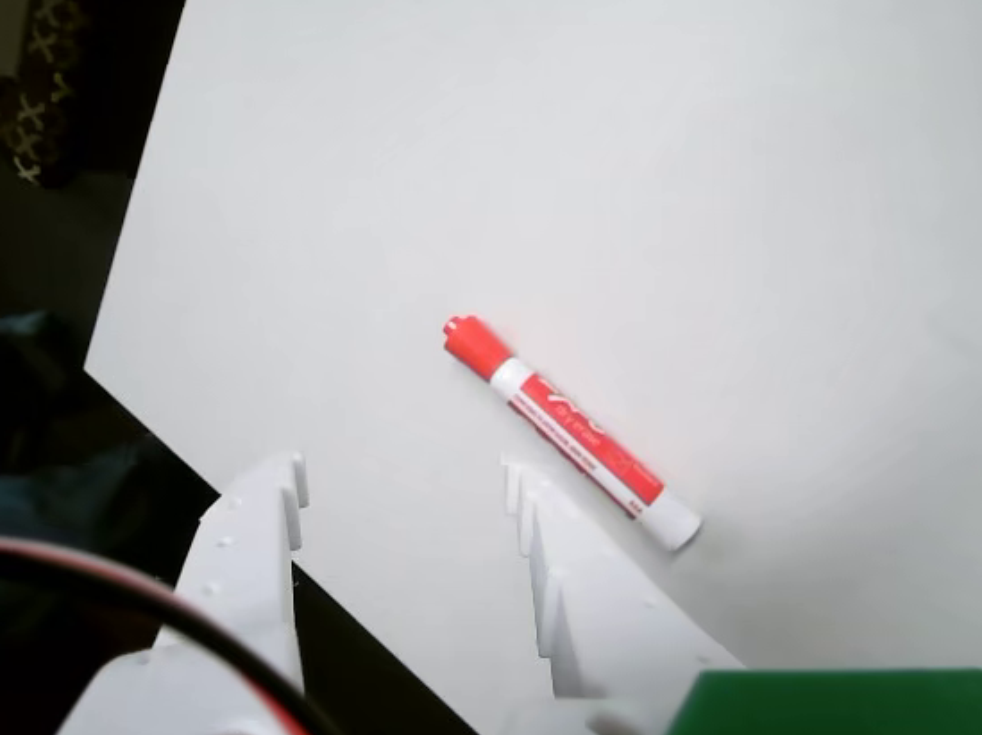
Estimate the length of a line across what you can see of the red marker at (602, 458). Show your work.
Real span ≈ 12.1 cm
Edges: (450, 320), (691, 539)
Span in pixels = √((691 − 450)² + (539 − 320)²) = 326 px
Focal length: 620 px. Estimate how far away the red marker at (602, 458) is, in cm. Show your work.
Depth = focal length × real span / span in pixels = 620 × 12.1 / 326 = 23.0 cm
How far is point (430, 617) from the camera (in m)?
0.30
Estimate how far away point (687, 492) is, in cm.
23.3
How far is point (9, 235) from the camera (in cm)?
135.7
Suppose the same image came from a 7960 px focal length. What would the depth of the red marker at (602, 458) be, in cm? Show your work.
Depth = focal length × real span / span in pixels = 7960 × 12.1 / 326 = 295.4 cm
